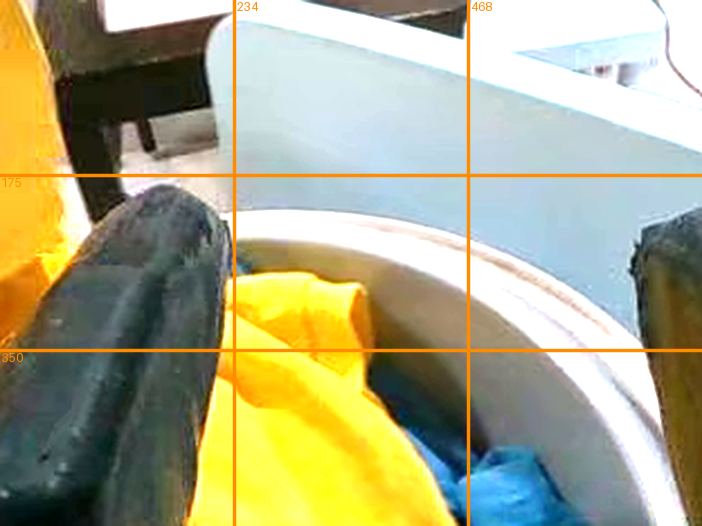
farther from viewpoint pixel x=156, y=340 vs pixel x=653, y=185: pixel x=653, y=185
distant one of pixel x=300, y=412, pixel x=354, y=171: pixel x=354, y=171
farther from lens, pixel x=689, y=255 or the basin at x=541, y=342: the basin at x=541, y=342
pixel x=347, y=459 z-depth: 0.320 metres
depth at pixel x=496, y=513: 0.356 metres
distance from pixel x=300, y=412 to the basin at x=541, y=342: 0.098 metres
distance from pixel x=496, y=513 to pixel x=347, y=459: 0.074 metres
